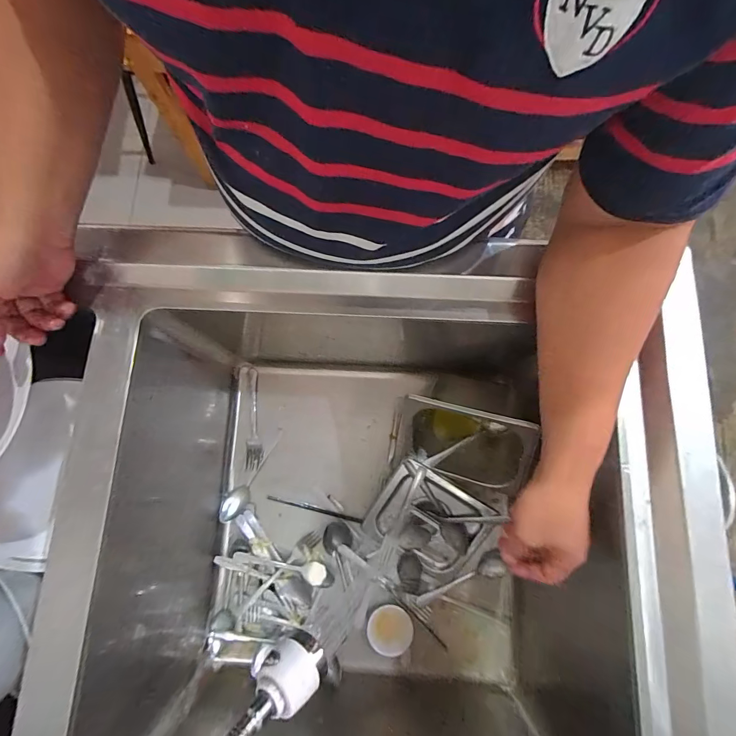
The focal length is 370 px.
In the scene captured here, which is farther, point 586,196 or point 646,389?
point 646,389

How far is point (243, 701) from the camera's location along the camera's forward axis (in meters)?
0.582

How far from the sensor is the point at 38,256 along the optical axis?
33.6 cm

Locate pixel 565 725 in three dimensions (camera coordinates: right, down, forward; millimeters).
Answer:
(229, 414, 425)

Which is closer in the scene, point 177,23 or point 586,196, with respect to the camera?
point 177,23

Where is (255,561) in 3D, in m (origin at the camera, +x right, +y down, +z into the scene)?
(-0.190, 0.327, 0.621)

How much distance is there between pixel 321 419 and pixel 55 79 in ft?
1.714

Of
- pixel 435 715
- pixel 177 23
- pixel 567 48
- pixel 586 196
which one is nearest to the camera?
pixel 567 48

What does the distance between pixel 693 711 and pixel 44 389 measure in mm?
731

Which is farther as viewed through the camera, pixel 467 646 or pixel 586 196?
pixel 467 646

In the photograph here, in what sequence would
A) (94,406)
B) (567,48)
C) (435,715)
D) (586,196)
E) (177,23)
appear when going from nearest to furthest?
(567,48)
(177,23)
(586,196)
(94,406)
(435,715)

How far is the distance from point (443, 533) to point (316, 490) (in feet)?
0.736

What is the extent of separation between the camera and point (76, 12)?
0.321 meters

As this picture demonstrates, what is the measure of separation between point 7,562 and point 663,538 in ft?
2.384

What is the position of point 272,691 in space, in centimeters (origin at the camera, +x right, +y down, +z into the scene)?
(-7.9, 26.5, 30.1)

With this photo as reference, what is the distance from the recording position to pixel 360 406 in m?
0.659

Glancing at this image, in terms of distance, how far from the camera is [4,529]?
434 mm

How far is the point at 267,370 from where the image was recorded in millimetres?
677

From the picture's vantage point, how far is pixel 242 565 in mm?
617

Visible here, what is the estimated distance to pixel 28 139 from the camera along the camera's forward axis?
0.311m

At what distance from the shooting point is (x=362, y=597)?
1.982 ft

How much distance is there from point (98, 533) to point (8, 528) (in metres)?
0.187

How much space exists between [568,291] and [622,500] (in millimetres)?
211
